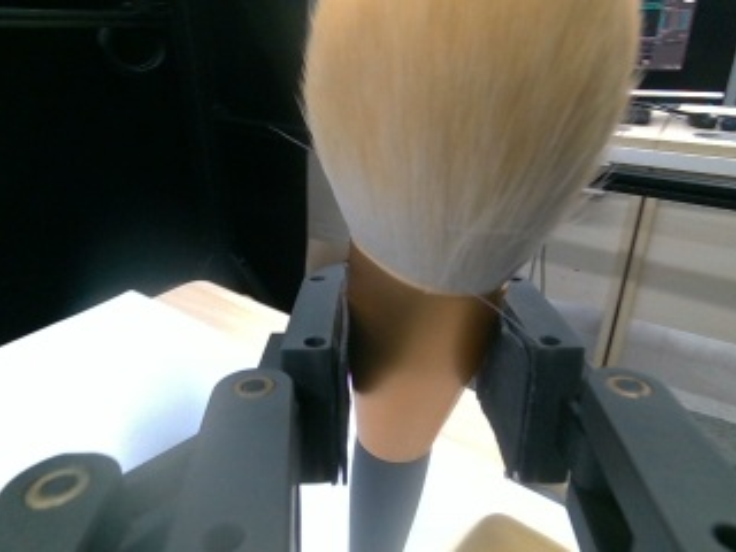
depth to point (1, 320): 128 cm.
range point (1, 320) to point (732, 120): 195 cm.
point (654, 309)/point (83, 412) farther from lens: Point (654, 309).
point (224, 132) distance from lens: 147 cm.
